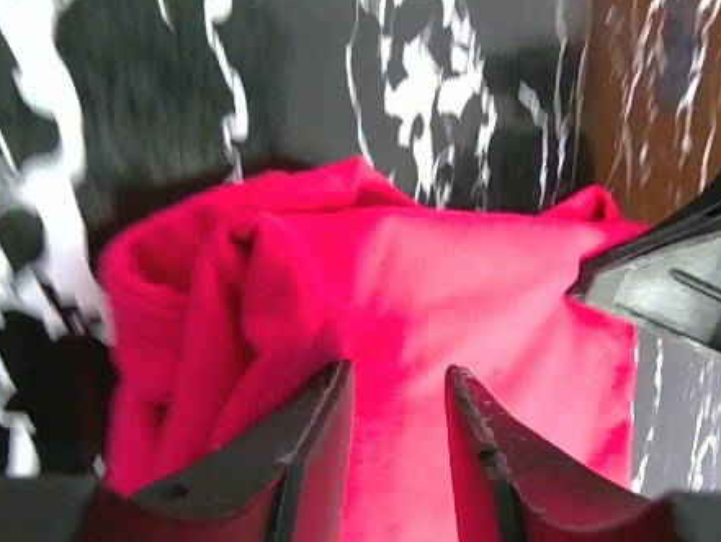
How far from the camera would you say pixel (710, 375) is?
44.1 cm
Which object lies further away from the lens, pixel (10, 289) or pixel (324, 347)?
pixel (324, 347)
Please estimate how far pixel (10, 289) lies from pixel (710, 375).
45.9 cm
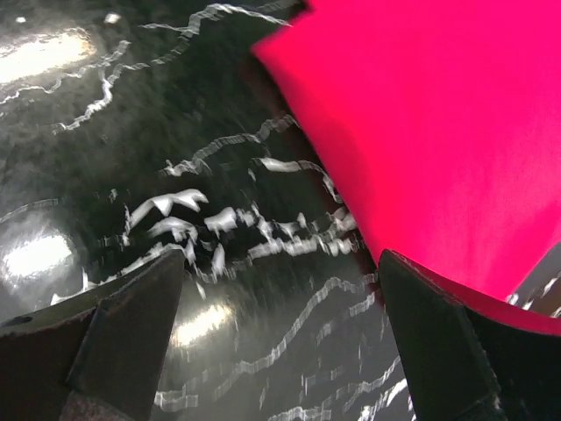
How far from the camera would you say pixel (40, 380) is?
6.1 cm
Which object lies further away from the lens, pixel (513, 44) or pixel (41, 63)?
pixel (513, 44)
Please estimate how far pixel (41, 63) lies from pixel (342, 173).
13.6 cm
